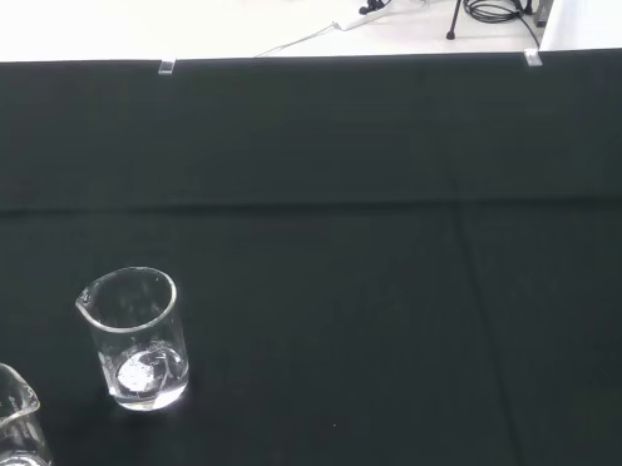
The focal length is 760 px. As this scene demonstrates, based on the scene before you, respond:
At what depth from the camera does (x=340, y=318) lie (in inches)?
26.81

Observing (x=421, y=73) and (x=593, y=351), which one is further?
(x=421, y=73)

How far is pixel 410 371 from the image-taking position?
24.96 inches

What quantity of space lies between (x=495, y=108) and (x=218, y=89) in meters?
0.35

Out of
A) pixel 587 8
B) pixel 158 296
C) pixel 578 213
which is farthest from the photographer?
pixel 587 8

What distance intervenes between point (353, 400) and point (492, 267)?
0.21m

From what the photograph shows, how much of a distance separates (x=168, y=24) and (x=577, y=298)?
7.679 ft

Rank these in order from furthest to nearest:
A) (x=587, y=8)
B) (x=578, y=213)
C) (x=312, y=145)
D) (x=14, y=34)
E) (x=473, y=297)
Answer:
1. (x=14, y=34)
2. (x=587, y=8)
3. (x=312, y=145)
4. (x=578, y=213)
5. (x=473, y=297)

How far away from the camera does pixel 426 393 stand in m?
0.62

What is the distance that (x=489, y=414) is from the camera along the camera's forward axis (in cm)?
60.0

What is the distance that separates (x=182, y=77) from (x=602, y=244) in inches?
22.57

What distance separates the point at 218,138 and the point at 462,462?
49.3 centimetres

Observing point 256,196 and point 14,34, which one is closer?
point 256,196

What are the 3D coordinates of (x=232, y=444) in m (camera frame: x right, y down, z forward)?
(-0.059, 0.161, 0.584)

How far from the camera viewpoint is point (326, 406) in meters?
0.61

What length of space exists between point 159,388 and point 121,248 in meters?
0.20

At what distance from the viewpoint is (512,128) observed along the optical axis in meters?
0.91

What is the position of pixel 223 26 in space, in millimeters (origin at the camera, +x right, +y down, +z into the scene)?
(-308, -733, 2739)

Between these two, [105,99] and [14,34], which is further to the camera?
[14,34]

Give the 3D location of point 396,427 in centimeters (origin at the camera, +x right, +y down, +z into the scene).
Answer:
(6.7, 15.1, 59.2)

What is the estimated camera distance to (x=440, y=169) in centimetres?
85.1

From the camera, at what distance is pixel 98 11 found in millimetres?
2837

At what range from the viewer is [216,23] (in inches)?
108.87
